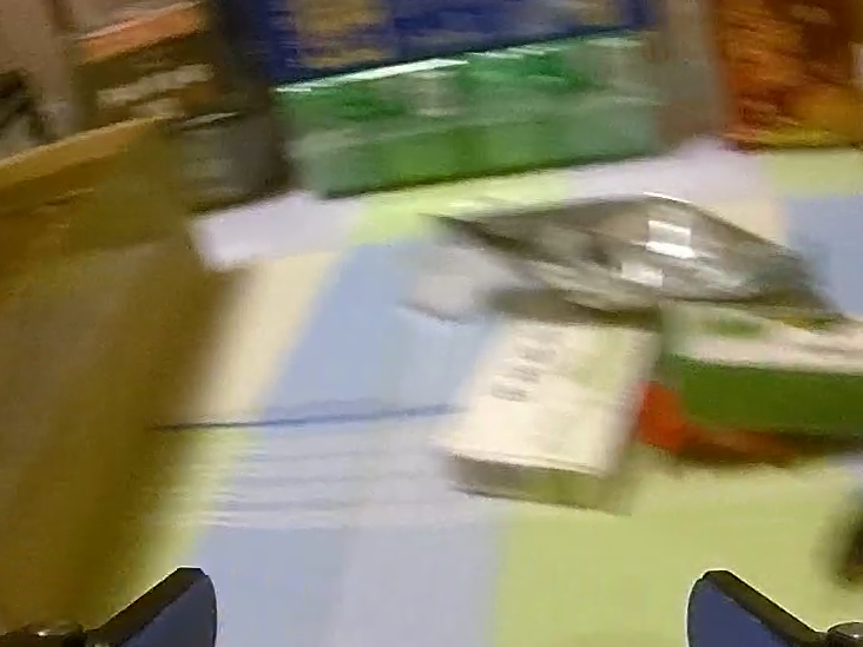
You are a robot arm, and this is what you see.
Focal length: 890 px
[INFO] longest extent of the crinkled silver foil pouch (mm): 149
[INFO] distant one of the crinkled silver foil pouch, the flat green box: crinkled silver foil pouch
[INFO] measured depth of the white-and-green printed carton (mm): 377
